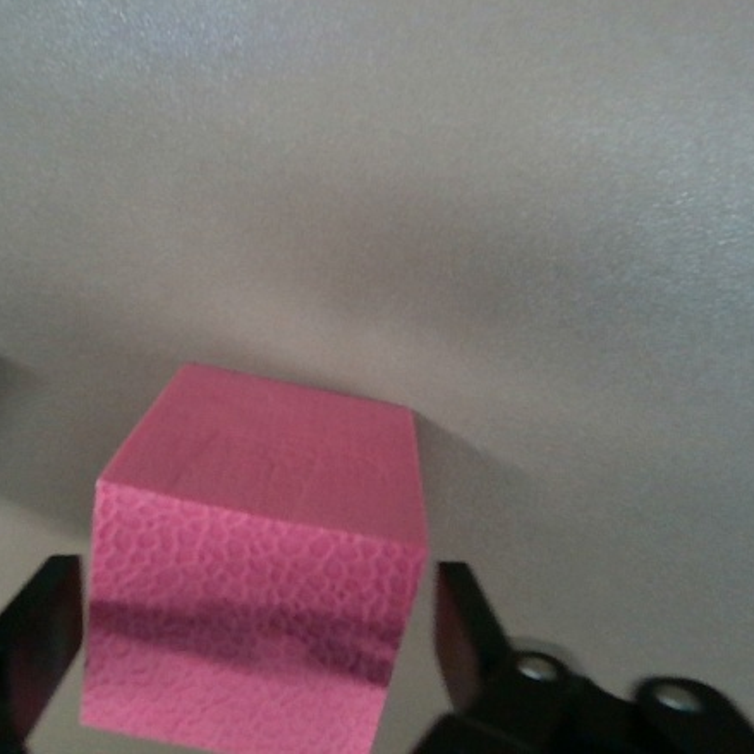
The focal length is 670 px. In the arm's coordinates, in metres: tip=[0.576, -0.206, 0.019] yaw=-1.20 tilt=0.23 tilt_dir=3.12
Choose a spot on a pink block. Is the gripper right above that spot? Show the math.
Pink block: pixel (258, 567)
Where the gripper would land: (259, 600)
Gap right in the picture ≈ 0.007 m
Gap up in the picture ≈ 0.034 m
Picture right, in the arm's axes = (cos(yaw), sin(yaw)) = (cos(-1.20), sin(-1.20)) = (0.362, -0.932)
Picture up, in the arm's axes = (-sin(yaw), cos(yaw)) = (0.932, 0.362)
Move = gap right × picture right + gap up × picture up = 0.007 × (0.362, -0.932) + 0.034 × (0.932, 0.362) = (0.034, 0.006) m
Target = tip + move = (0.576, -0.206) + (0.034, 0.006) = (0.610, -0.200) m
Length of the move = √(0.034² + 0.006²) = 0.035 m
Lined up (within 0.02 m)? 0.035 ≥ 0.02, so no
